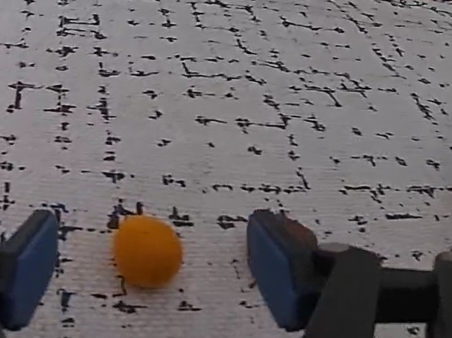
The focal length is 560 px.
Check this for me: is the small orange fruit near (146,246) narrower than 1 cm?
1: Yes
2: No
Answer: 2: No
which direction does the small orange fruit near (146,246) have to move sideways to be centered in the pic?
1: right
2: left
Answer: 1: right
